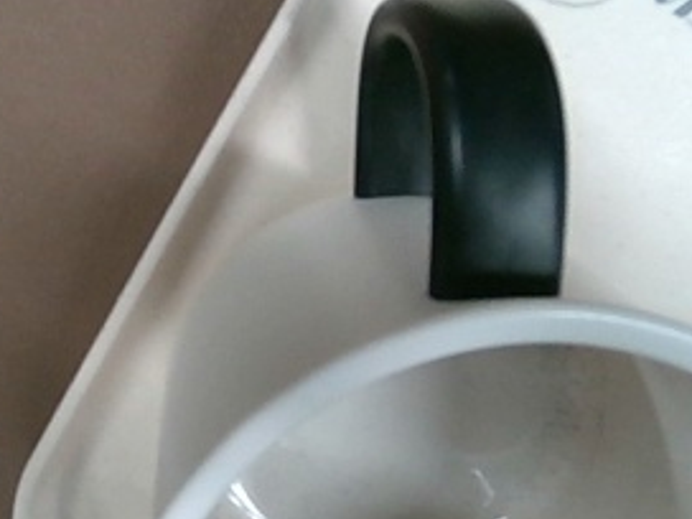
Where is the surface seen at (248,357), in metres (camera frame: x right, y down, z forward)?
(-0.013, 0.013, 0.133)

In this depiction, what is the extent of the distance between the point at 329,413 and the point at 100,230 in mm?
59

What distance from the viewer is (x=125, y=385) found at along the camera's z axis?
0.628 ft

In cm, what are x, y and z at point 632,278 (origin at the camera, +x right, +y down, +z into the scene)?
(5.6, 0.4, 20.6)

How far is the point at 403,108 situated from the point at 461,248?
1.96 inches

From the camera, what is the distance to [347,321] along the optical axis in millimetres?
120

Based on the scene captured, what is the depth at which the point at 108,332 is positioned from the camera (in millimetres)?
184

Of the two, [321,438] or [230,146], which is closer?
[230,146]

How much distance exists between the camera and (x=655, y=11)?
191 millimetres

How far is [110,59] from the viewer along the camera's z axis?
18.0 centimetres

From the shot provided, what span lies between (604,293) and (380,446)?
0.05 m

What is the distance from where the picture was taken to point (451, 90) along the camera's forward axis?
119 mm

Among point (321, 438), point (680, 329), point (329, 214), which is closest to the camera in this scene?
point (680, 329)

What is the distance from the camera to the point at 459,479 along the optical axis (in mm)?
209

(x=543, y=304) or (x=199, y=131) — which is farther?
(x=199, y=131)

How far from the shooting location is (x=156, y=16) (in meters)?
0.18

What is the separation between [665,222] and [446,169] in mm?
99
